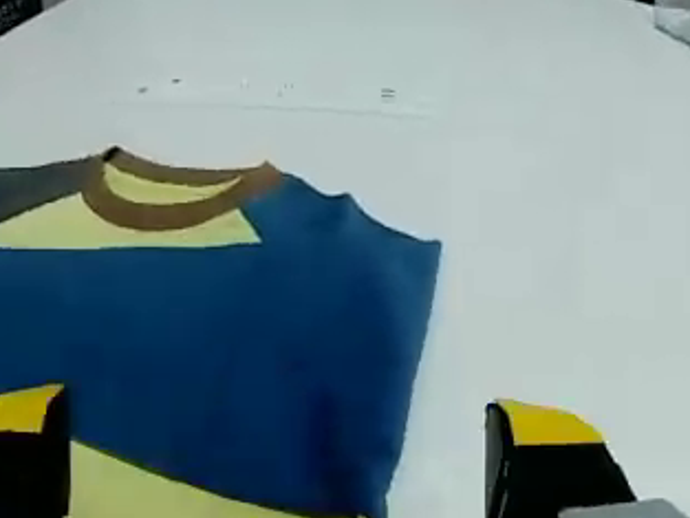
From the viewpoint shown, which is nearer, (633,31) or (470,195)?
(470,195)

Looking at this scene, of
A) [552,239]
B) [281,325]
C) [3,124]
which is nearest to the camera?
[281,325]

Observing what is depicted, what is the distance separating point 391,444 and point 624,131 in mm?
335

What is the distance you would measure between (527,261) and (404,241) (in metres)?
0.071

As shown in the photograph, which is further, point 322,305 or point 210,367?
point 322,305

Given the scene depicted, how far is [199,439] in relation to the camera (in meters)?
0.170

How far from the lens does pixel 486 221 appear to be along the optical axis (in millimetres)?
266

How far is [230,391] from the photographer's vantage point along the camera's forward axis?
18.7 centimetres

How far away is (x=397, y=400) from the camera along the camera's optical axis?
0.607ft

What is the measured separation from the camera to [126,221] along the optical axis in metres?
0.256

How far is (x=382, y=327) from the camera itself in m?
0.210

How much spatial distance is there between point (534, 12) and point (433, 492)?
25.85 inches

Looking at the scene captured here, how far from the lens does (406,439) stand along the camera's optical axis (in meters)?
0.178

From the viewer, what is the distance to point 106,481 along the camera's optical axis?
0.154m

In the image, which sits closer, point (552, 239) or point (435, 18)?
point (552, 239)

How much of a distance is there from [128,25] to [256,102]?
0.360 meters

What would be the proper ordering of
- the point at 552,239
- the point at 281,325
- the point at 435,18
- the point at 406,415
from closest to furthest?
1. the point at 406,415
2. the point at 281,325
3. the point at 552,239
4. the point at 435,18

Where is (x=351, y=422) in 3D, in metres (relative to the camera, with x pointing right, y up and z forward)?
(0.004, -0.065, 0.178)

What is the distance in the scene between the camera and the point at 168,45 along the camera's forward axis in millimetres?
477

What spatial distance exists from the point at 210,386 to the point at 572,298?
182mm

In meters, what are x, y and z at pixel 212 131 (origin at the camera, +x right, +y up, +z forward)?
(-0.100, 0.097, 0.334)

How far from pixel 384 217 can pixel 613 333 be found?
14.6 centimetres

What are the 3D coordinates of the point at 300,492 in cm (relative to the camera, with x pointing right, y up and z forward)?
(-1.3, -8.8, 15.9)
